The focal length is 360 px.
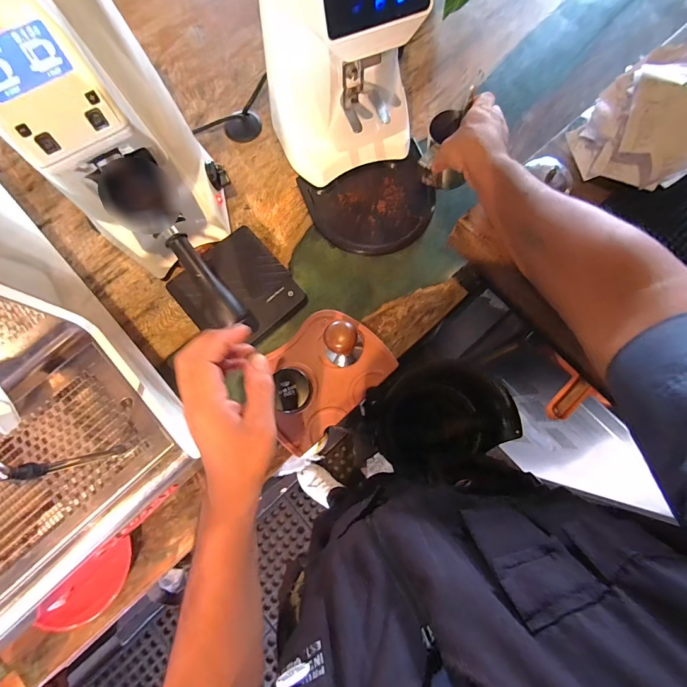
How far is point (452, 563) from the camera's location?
0.26 metres

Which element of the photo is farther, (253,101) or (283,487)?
(283,487)

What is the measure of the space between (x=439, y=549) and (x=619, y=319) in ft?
0.75

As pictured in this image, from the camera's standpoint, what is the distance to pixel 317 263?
1.907 ft

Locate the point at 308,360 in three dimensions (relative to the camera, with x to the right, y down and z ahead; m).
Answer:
(-0.053, 0.026, 0.543)

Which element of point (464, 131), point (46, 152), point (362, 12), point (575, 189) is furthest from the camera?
point (575, 189)

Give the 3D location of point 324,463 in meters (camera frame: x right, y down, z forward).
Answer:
(-0.069, 0.442, 1.310)

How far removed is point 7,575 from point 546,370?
0.74m

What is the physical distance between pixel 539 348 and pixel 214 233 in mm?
540

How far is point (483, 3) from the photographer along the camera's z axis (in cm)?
68.8

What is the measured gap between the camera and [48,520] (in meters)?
0.37

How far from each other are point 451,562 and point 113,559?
0.50 meters

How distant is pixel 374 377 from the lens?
53.3cm

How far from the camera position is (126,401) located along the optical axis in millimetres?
409

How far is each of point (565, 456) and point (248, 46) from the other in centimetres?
107.8

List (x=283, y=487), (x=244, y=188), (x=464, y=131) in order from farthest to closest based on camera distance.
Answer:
(x=283, y=487) → (x=244, y=188) → (x=464, y=131)

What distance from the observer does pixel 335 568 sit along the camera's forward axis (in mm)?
342

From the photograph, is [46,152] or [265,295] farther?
[265,295]

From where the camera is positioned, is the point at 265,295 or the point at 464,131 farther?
the point at 265,295

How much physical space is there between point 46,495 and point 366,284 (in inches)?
18.68

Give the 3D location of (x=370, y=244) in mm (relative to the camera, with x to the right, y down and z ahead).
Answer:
(45, -162, 585)

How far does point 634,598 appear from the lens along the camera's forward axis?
0.19m

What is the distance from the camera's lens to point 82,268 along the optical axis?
57.4 cm
